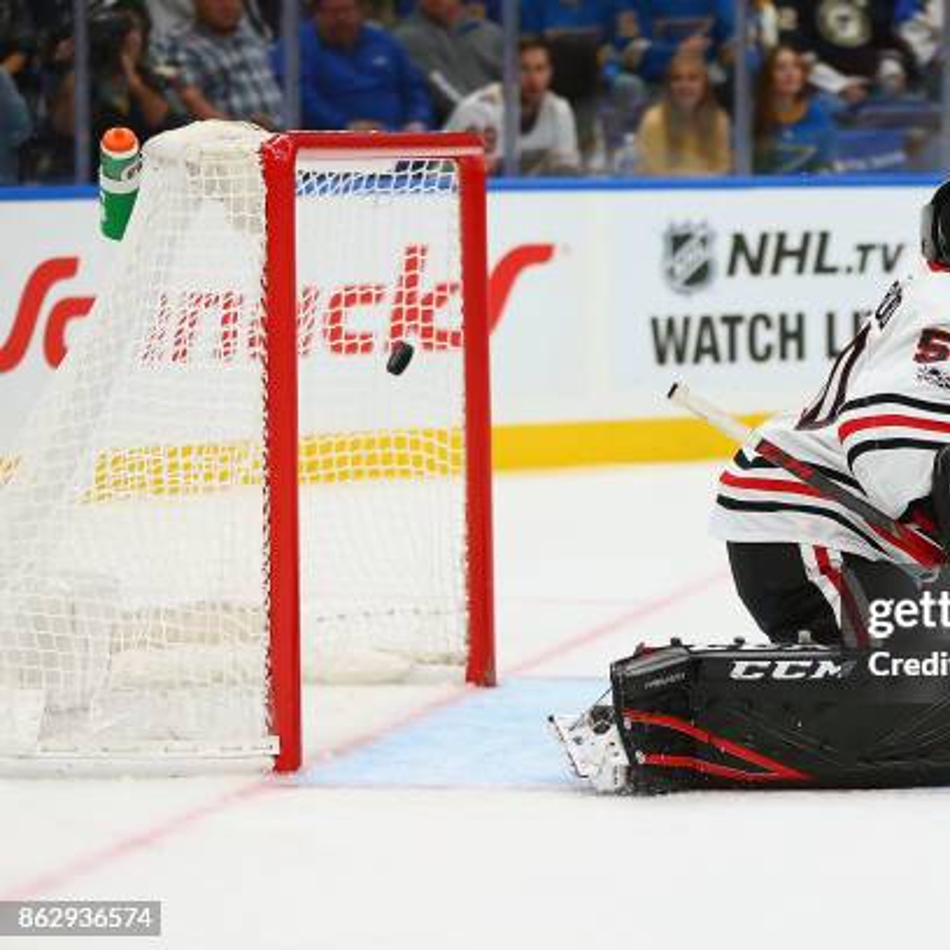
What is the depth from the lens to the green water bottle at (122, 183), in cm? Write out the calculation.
Edge pixels: (122, 127), (114, 241)
Actual size parallel to the image plane ~ 18.2 cm
Apparent size = sqrt((122 - 114)**2 + (241 - 127)**2) = 114 px
Focal length ~ 5310 px
Depth = focal length * actual size / apparent size = 5310 * 18.2 / 114 = 847.7 cm
